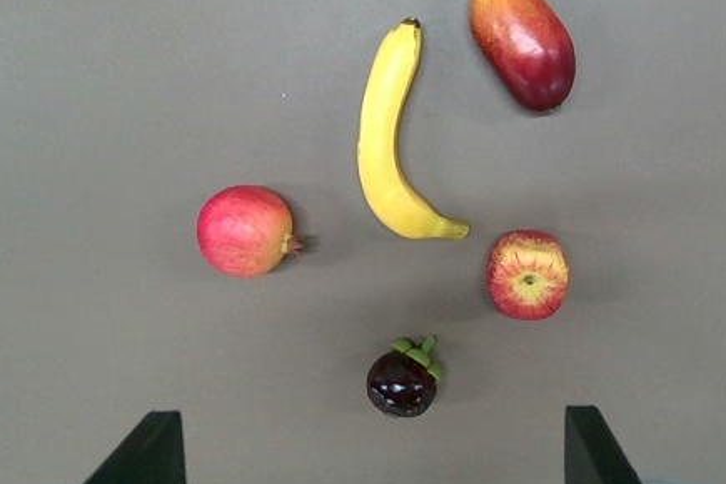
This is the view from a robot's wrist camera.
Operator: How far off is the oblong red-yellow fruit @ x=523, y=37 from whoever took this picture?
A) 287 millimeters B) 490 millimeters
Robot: B
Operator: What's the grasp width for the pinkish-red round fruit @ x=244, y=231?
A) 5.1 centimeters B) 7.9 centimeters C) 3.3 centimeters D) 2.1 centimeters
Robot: B
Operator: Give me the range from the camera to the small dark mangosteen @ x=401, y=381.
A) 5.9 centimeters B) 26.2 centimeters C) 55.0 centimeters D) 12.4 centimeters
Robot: C
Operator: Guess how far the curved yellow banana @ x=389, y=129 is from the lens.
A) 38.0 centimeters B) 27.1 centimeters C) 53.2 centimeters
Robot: C
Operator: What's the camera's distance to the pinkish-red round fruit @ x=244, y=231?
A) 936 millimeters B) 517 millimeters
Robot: B
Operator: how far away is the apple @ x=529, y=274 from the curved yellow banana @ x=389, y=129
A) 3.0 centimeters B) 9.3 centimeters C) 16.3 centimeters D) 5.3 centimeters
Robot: C
